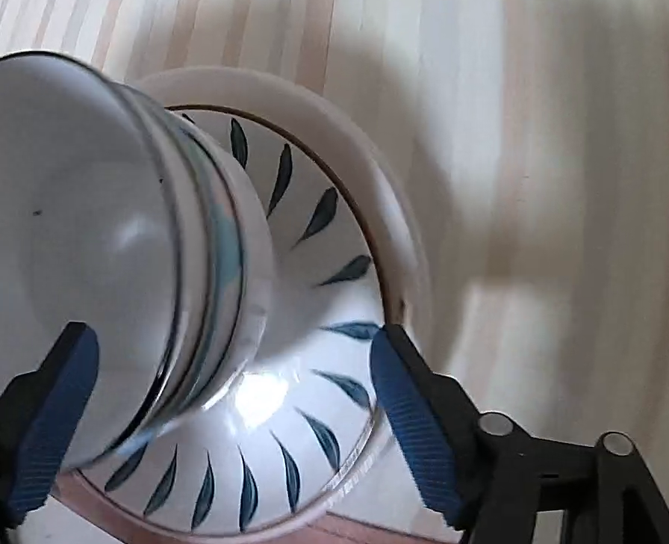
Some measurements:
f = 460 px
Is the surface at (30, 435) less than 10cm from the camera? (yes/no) Yes.
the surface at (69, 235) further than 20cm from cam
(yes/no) No.
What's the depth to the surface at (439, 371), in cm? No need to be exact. It's 18cm away.
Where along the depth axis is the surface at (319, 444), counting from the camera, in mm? Looks like 165mm.
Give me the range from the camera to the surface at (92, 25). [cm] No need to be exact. It's roughly 24cm from the lens.
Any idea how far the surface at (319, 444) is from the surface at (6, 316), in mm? Straight line: 122mm.
